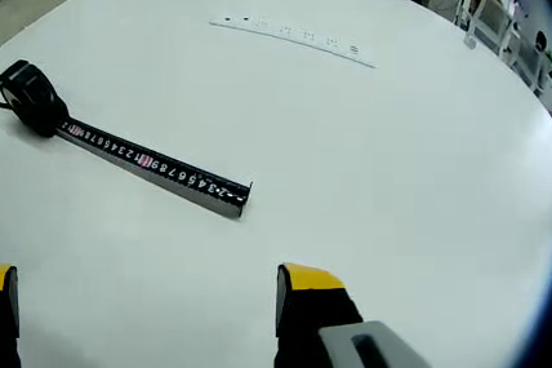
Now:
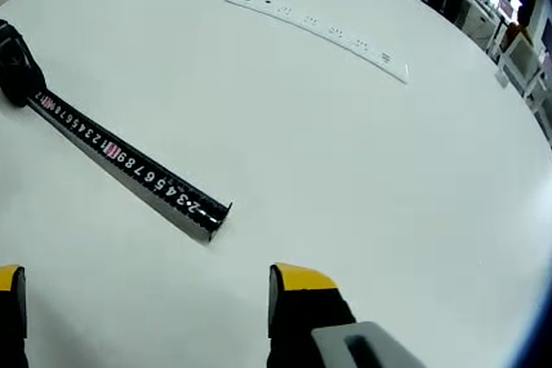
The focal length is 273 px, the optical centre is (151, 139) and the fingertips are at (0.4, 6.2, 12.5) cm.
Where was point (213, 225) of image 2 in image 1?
[241, 203]
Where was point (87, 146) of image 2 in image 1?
[122, 161]
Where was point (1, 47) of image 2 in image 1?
[29, 85]
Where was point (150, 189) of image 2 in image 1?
[184, 185]
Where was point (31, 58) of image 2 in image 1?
[55, 93]
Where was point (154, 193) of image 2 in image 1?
[188, 187]
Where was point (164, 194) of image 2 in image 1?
[197, 186]
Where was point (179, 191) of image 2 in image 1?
[209, 182]
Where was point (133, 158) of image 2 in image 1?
[165, 163]
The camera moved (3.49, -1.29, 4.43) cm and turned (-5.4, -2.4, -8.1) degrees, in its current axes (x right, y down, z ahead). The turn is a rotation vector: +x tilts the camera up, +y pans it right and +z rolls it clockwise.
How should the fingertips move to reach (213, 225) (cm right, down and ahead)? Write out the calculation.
Same point in image 1: (241, 203)
Lens distortion: small
With the camera's turn undone = (241, 203) rotated by (5.4, 2.4, 8.1) degrees = (244, 190)
Parallax in y = 190 − 225 = -35 px
Pixels from centre = 190 − 139 = 51 px
Depth = (focal length × move down − pixels from centre × move ahead) / parallax = (273 × (-1.29) − 51 × 4.43) / (-35) = (-352.17 − 225.93) / (-35) = -578.1 / (-35) = 16.5 cm
Right of the camera ≈ 4.0 cm
Down from the camera ≈ 5.5 cm
From the fingertips = (right, down, depth) − fingertips = (4.0, 5.5, 16.5) − (0.4, 6.2, 12.5) = (3.6, -0.7, 4.0) cm
Is that point where the fingertips would close? no
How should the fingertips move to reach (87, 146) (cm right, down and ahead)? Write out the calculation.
Same point in image 1: (122, 161)
Lens distortion: small
With the camera's turn undone = (122, 161) rotated by (5.4, 2.4, 8.1) degrees = (133, 132)
Parallax in x = 133 − 87 = 46 px
Pixels from centre = 133 − 151 = -18 px
Depth = (focal length × move right − pixels from centre × move ahead) / parallax = (273 × 3.49 − (-18) × 4.43) / 46 = (952.77 − (-79.74)) / 46 = 1032.51 / 46 = 22.4 cm
Right of the camera ≈ -5.4 cm
Down from the camera ≈ 0.5 cm
From the fingertips = (right, down, depth) − fingertips = (-5.4, 0.5, 22.4) − (0.4, 6.2, 12.5) = (-5.8, -5.7, 9.9) cm
Is that point where the fingertips would close? no
